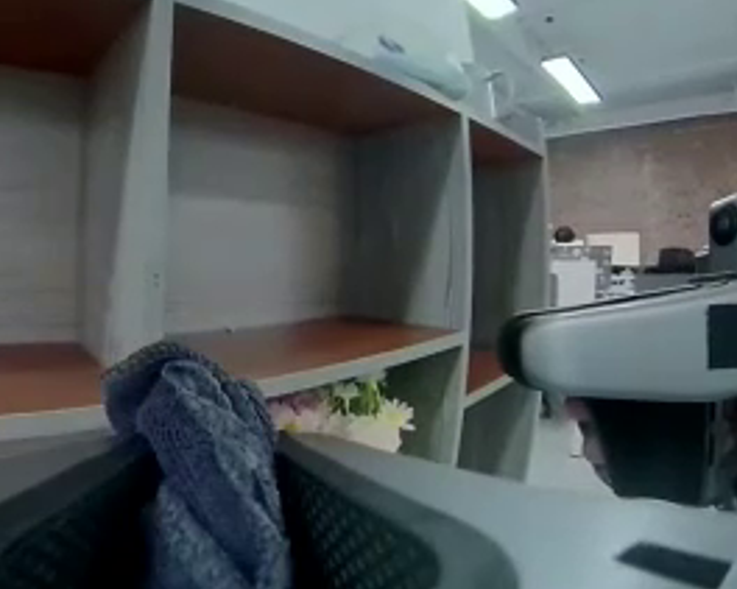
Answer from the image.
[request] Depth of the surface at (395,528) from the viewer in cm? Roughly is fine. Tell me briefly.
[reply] Maybe 8 centimetres.
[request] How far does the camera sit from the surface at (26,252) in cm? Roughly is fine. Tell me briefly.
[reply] About 23 centimetres.
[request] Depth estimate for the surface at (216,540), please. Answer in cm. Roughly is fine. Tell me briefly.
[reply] About 9 centimetres.
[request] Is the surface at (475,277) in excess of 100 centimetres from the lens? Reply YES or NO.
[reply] NO
